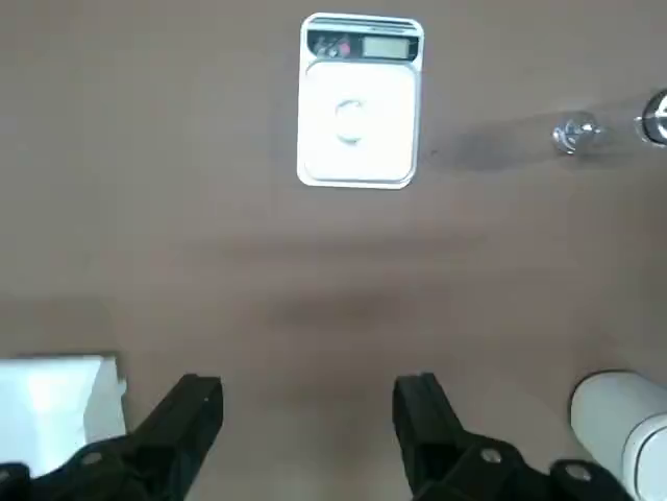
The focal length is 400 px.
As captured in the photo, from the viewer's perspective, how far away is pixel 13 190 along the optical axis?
530mm

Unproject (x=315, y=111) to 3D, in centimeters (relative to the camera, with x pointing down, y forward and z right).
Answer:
(-17.6, 49.3, -2.6)

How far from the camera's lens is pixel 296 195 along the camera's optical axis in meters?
0.544

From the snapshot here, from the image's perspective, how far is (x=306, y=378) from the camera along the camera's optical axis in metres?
0.596

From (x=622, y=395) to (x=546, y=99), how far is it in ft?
1.351

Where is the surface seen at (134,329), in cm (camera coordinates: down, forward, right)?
(10.6, 57.3, -28.8)

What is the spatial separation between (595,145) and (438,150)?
217 mm

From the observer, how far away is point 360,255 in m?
0.563

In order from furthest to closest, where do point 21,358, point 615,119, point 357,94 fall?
1. point 21,358
2. point 615,119
3. point 357,94

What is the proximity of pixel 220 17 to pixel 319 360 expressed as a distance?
476 mm

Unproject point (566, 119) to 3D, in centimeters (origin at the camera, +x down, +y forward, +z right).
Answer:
(-18.2, 53.6, 30.8)

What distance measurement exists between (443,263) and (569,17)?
1.162ft

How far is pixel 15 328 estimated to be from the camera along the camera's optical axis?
0.567 meters

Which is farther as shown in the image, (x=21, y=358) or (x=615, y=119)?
(x=21, y=358)

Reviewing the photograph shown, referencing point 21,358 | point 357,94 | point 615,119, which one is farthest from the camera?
point 21,358

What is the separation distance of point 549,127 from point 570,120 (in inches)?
1.13

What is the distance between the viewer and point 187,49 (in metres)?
0.504

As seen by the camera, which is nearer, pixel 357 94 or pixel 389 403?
pixel 357 94

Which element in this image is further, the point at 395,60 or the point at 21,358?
the point at 21,358

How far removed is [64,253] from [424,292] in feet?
1.653

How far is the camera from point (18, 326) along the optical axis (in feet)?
1.859

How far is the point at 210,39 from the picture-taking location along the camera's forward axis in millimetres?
502

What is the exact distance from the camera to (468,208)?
555 mm
